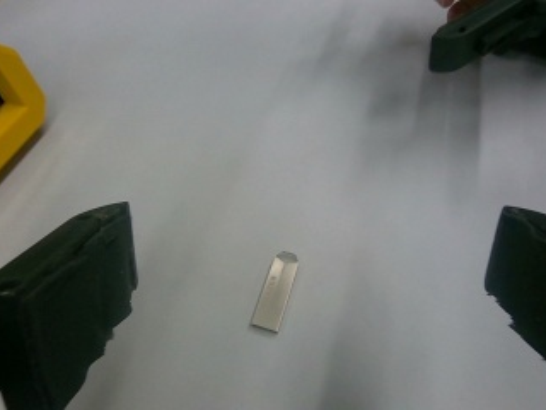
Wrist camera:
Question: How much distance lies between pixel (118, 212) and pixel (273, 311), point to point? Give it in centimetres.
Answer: ~10.3 cm

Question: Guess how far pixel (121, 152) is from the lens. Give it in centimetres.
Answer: Estimated at 22.9 cm.

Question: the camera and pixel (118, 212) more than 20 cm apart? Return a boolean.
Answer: False

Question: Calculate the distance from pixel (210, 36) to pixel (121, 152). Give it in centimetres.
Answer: It's about 13.6 cm.

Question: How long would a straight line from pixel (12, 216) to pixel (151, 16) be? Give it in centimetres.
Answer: Best guess: 21.4 cm.

